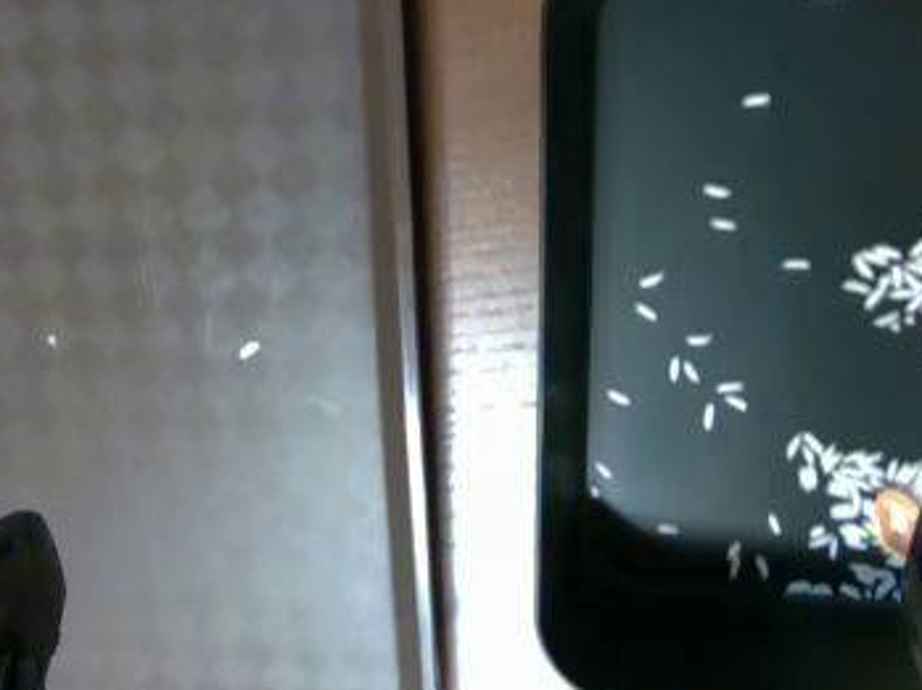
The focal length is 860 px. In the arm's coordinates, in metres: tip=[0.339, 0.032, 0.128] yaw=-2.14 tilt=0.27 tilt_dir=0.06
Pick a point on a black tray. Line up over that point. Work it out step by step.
Black tray: pixel (688, 643)
Going straight down, the gripper lands at: (546, 317)
Gap right in the picture ≈ 0.039 m
Gap up in the picture ≈ -0.088 m
Picture right, in the arm's axes = (cos(yaw), sin(yaw)) = (cos(-2.14), sin(-2.14)) = (-0.539, -0.842)
Picture up, in the arm's axes = (-sin(yaw), cos(yaw)) = (0.842, -0.539)
Move = gap right × picture right + gap up × picture up = 0.039 × (-0.539, -0.842) + (-0.088) × (0.842, -0.539) = (-0.095, 0.015) m
Goal = tip + move = (0.339, 0.032) + (-0.095, 0.015) = (0.244, 0.047) m
Length of the move = √((-0.095)² + 0.015²) = 0.096 m
Already lined up (within 0.02 m)? 0.096 ≥ 0.02, so no
